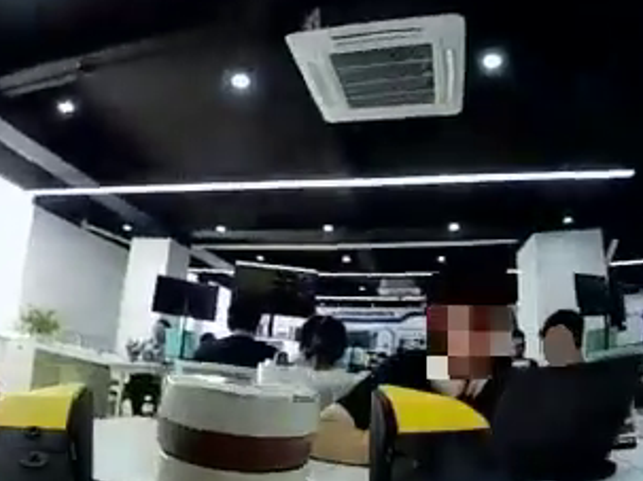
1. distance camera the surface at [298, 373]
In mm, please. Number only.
834
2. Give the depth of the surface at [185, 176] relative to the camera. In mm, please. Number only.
4835
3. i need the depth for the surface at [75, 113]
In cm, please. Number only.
363.7
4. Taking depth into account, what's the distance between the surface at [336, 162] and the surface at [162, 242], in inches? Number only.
128.3
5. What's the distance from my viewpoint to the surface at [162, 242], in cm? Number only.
625.9
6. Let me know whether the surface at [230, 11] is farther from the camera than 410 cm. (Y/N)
N
